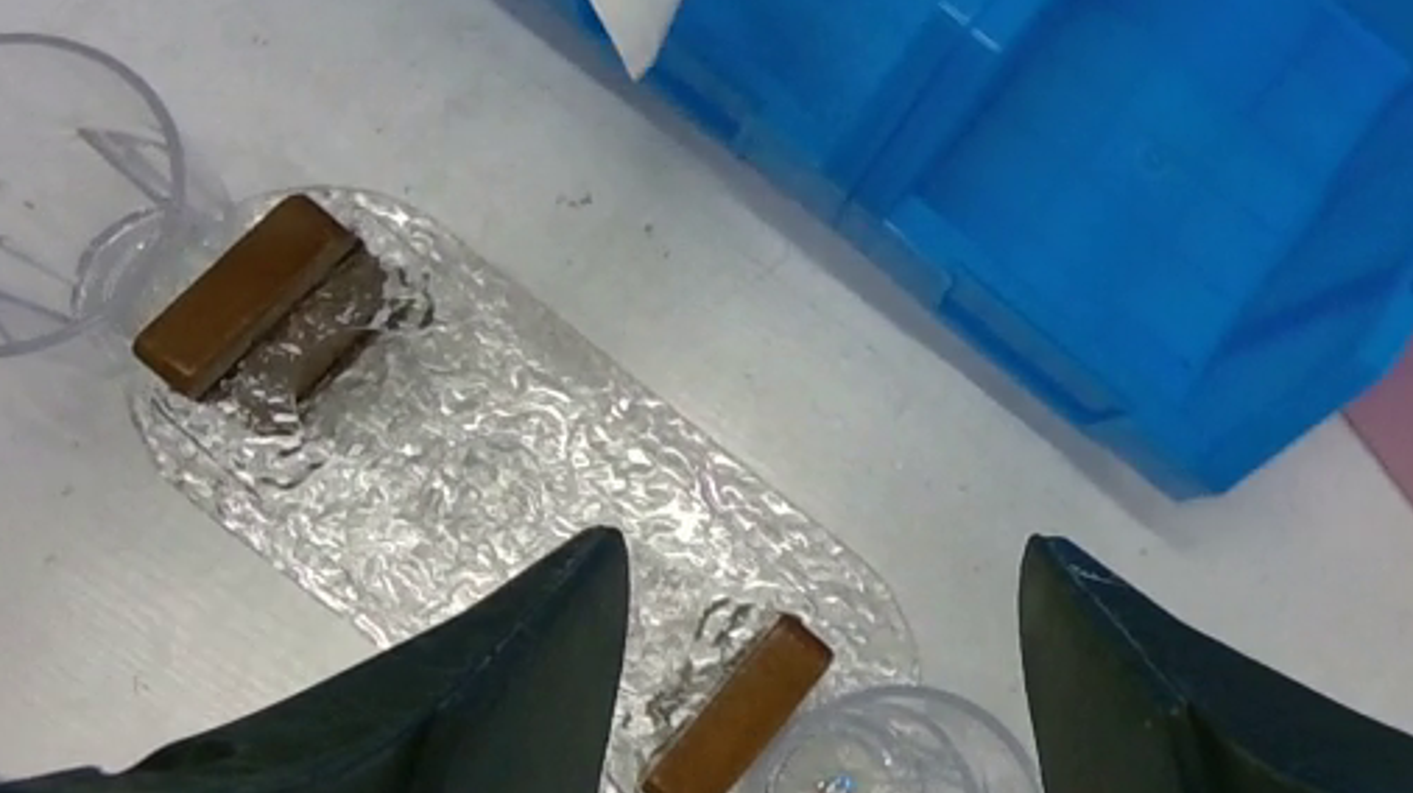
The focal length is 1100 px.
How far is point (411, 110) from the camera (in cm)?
37.8
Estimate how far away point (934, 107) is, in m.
0.31
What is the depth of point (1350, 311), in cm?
32.4
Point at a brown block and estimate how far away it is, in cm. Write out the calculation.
Position in the image: (713, 752)
Edges: (712, 699), (767, 746)
Apparent size = sqrt((767 - 712)^2 + (746 - 699)^2) = 72 px
True size: about 1.9 cm
Depth = focal length * true size / apparent size = 1100 * 1.9 / 72 = 29.0 cm
